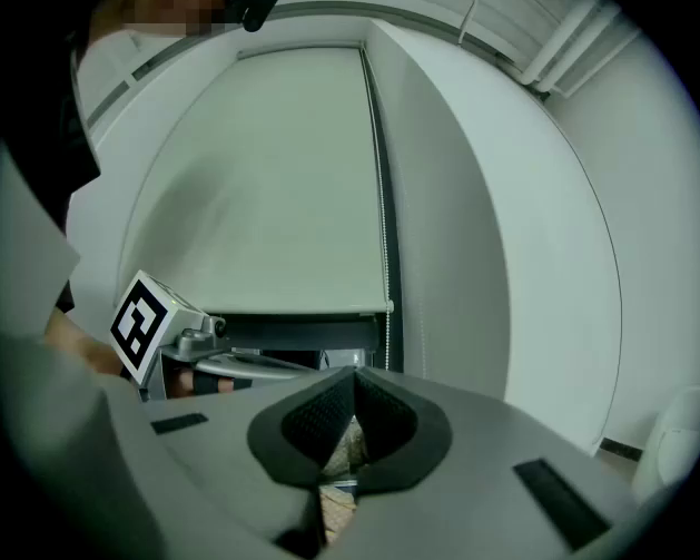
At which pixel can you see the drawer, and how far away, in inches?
I don't see any drawer in this image.

Estimate the camera's range to the point at (x=506, y=272). Give it in inches. Roughly is fine. Reply in plain English.
Depth: 4 inches.

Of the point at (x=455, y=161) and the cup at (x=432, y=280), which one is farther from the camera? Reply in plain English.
I can't see the cup here.

Give a pixel on the blind, and its distance along the optical axis in inches.
(x=273, y=183), 14 inches

